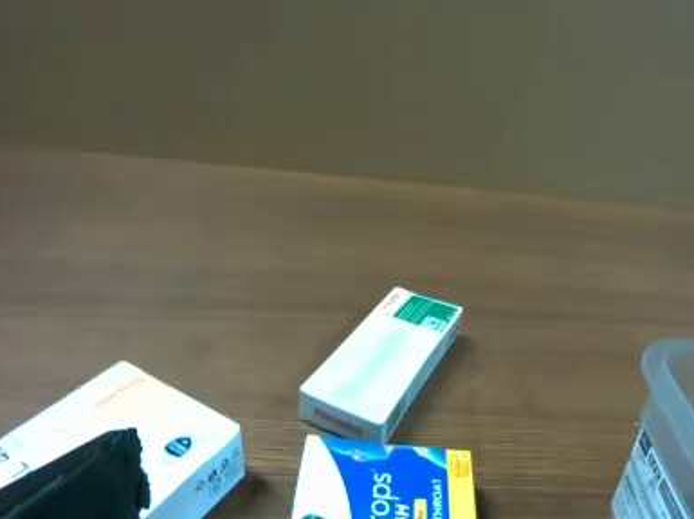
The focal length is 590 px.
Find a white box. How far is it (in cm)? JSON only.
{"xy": [357, 395], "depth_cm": 30.5}
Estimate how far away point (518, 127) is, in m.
0.595
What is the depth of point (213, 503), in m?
0.260
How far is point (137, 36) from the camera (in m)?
0.530
